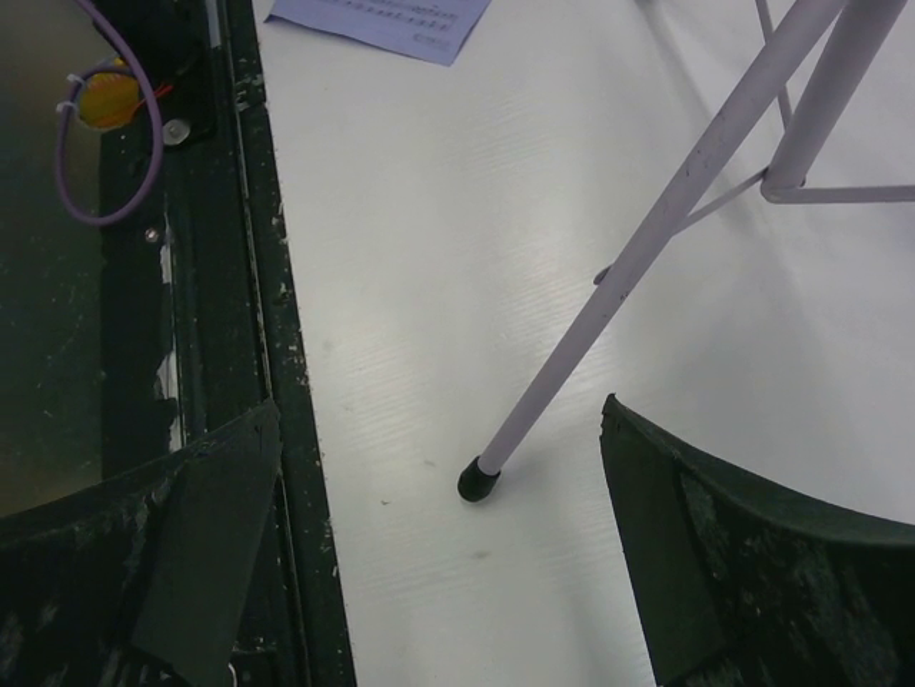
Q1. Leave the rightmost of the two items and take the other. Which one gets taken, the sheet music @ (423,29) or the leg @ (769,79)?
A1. The sheet music.

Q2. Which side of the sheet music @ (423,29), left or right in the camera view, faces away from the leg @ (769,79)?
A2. Left.

